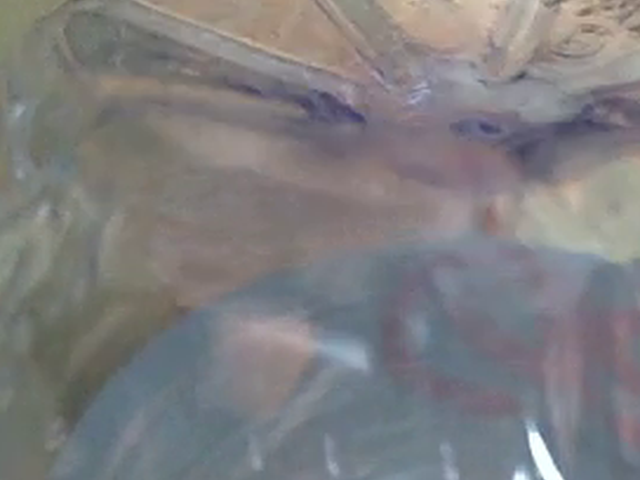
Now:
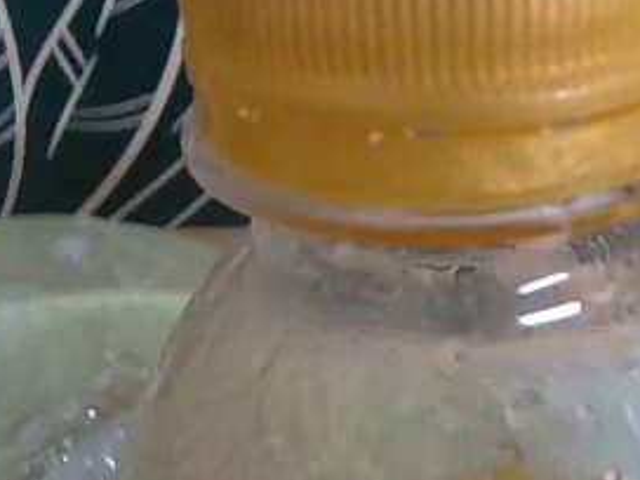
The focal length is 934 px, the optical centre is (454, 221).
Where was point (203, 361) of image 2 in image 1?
moved
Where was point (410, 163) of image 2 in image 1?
out of view
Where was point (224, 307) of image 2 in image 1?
moved
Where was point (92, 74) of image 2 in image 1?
out of view
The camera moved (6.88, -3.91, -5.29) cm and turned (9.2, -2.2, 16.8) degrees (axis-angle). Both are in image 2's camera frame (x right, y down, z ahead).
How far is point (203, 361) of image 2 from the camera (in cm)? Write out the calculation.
Match in image 1: it moved, so can't triangulate
Estimated depth ≈ 7.8 cm
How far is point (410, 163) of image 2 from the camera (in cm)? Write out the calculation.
Match in image 1: out of view, so can't triangulate
Estimated depth ≈ 6.8 cm
